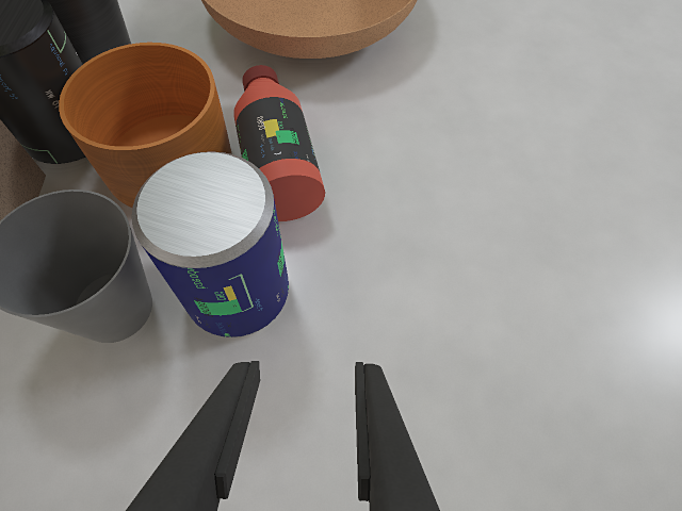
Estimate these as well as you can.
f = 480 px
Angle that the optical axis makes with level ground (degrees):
61 deg
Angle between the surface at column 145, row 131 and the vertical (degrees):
90 deg
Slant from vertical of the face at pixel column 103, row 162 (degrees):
1 deg
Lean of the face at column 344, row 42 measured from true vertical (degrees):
10 deg
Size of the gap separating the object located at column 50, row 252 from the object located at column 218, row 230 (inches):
0.3 inches
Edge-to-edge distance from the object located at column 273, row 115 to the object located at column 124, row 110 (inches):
0.3 inches
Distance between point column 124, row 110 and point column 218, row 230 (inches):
8.8 inches
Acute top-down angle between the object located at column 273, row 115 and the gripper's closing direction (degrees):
75 deg
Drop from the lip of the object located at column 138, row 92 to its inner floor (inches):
2.8 inches
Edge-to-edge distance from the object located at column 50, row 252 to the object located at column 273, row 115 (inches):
3.3 inches
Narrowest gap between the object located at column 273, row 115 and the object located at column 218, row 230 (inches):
0.7 inches
